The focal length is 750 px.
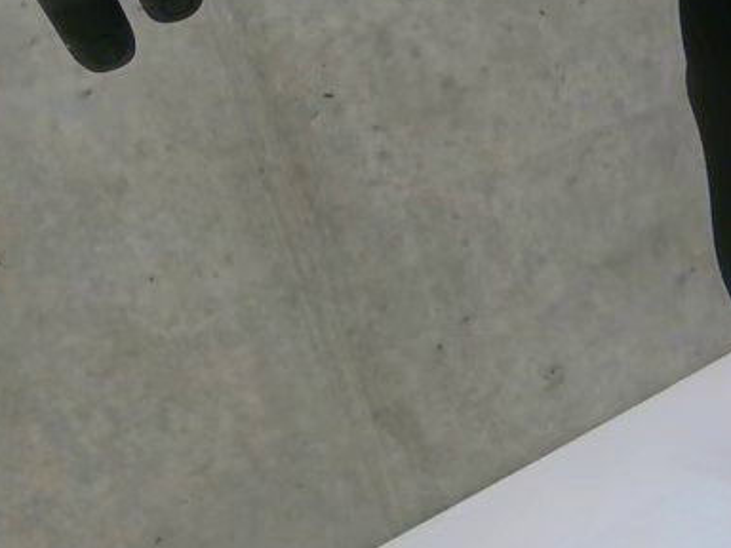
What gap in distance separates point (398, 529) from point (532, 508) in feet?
0.436

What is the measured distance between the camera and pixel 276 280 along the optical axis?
0.704m

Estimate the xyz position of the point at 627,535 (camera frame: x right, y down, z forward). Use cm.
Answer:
(21.3, 21.3, 61.6)

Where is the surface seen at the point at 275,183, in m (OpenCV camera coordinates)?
(-0.085, -0.086, 0.701)

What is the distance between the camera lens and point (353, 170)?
28.59 inches

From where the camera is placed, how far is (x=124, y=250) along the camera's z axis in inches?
25.96

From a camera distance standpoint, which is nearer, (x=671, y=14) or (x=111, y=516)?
(x=111, y=516)

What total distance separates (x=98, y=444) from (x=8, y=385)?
0.089 metres

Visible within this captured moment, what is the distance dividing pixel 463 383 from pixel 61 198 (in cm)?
41.9

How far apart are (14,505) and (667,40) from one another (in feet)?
2.693

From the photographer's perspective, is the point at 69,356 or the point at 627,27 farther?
the point at 627,27

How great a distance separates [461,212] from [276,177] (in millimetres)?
194

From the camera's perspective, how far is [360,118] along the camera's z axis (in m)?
0.727

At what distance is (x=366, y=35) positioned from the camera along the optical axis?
2.387ft

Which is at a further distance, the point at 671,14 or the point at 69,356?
the point at 671,14

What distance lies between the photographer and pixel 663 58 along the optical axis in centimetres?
84.5

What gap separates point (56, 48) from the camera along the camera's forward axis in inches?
25.10

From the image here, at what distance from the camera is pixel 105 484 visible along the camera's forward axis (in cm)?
65.9

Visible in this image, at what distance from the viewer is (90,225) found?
65.0 cm

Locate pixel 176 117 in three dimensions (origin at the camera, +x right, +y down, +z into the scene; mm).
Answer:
(-171, -142, 671)

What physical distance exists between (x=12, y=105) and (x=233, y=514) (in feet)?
1.335
